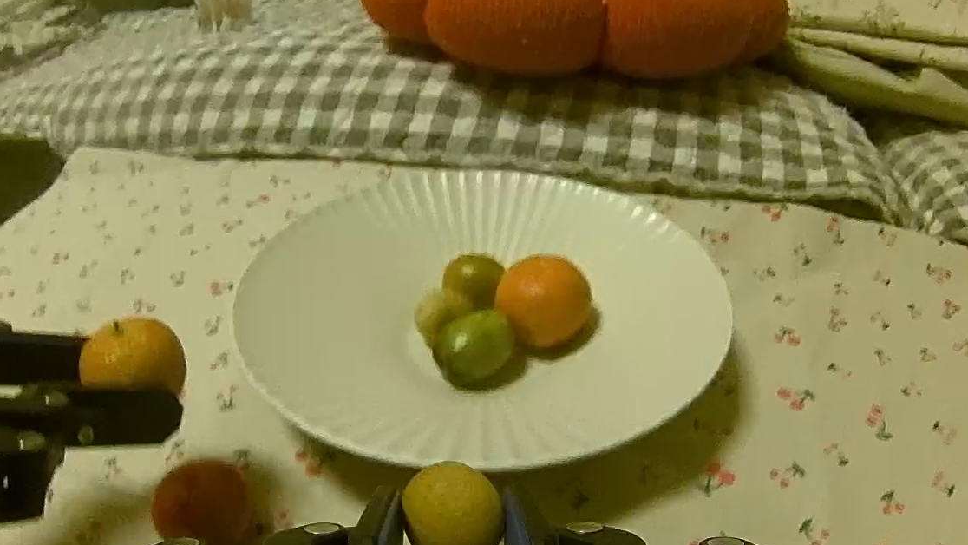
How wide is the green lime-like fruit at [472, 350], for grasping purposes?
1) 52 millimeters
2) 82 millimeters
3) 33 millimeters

3

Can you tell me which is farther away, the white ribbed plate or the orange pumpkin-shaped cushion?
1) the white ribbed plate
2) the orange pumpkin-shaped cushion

2

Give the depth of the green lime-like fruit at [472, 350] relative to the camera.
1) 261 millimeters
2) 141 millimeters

1

